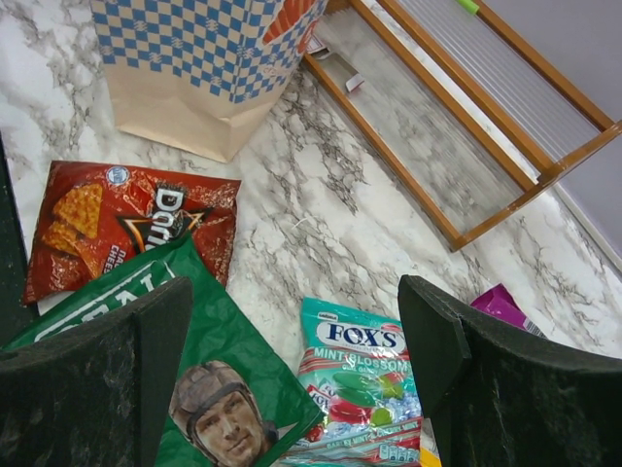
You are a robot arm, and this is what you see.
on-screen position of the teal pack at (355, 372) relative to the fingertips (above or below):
below
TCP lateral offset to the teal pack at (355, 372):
5.1 cm right
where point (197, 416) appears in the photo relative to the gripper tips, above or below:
below
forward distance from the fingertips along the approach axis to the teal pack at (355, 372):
5.8 cm
